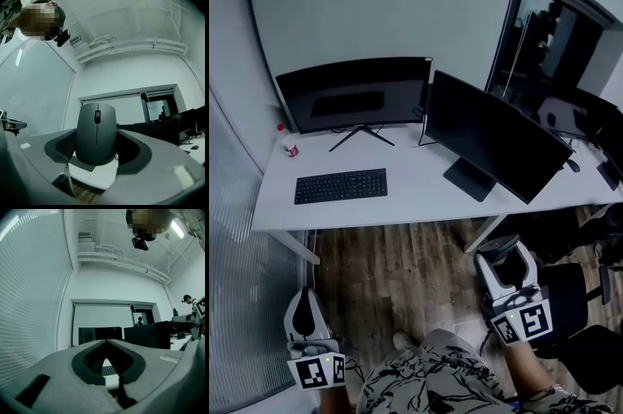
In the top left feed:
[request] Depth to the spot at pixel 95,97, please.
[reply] It's 127.6 centimeters away.
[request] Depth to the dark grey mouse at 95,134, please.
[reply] It's 8.9 centimeters away.
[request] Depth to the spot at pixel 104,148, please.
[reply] It's 8.2 centimeters away.
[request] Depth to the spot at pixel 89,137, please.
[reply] It's 8.7 centimeters away.
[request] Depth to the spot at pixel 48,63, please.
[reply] It's 65.3 centimeters away.
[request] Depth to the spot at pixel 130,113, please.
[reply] It's 101.2 centimeters away.
